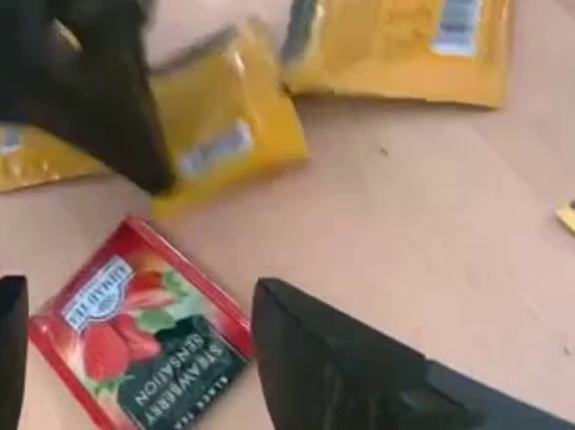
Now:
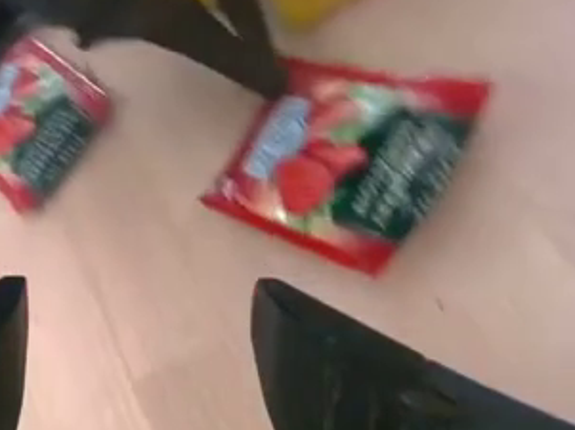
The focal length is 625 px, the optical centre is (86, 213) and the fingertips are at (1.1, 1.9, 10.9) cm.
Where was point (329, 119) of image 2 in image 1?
[142, 299]
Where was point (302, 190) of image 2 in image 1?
[102, 358]
